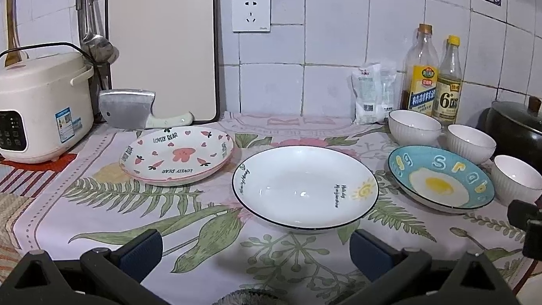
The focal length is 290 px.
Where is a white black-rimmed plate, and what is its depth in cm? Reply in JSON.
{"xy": [305, 188], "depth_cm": 42.3}
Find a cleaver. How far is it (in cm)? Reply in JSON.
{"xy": [132, 114], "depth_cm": 65.2}
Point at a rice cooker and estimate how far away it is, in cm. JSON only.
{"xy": [40, 106], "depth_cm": 45.5}
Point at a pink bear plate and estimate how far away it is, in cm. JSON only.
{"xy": [177, 155], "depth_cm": 52.4}
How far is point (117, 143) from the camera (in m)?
0.579
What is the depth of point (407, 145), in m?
0.485
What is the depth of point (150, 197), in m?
0.424
